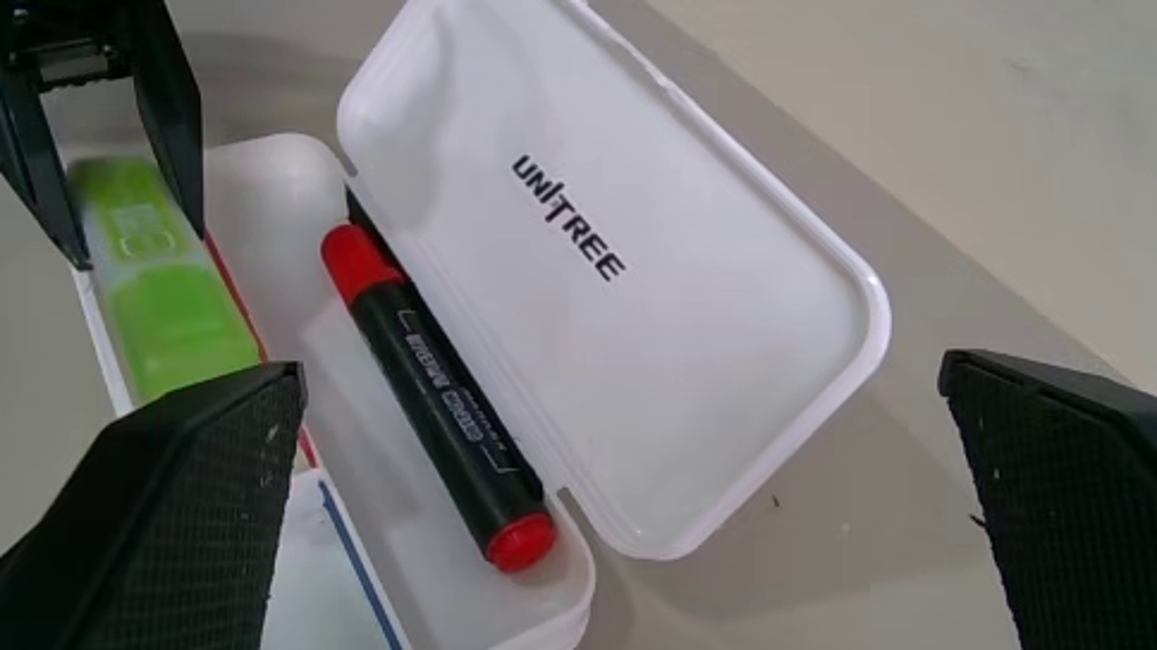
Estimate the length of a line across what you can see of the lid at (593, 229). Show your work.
Real span ≈ 9.5 cm
Opposite edges: (469, 363), (702, 113)
Span in pixels = √((702 - 469)² + (363 - 113)²) = 342 px
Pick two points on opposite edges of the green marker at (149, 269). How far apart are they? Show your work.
Real span ≈ 3.1 cm
Opposite edges: (96, 289), (205, 249)
Span in pixels = √((205 - 96)² + (289 - 249)²) = 116 px
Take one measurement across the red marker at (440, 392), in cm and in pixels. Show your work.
Real span ≈ 1.8 cm
Opposite edges: (404, 413), (462, 380)
Span in pixels = √((462 - 404)² + (413 - 380)²) = 67 px
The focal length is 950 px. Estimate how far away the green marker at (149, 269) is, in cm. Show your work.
Distance = focal length · real span / span in pixels = 950 · 3.1 / 116 = 25.4 cm
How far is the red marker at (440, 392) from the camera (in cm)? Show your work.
Distance = focal length · real span / span in pixels = 950 · 1.8 / 67 = 25.5 cm
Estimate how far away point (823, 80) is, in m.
0.440
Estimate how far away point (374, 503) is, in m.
0.246
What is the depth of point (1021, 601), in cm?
8.7
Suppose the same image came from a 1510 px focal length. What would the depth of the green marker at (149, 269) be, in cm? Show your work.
Distance = focal length · real span / span in pixels = 1510 · 3.1 / 116 = 40.4 cm
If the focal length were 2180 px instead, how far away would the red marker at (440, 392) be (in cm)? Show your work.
Distance = focal length · real span / span in pixels = 2180 · 1.8 / 67 = 58.6 cm
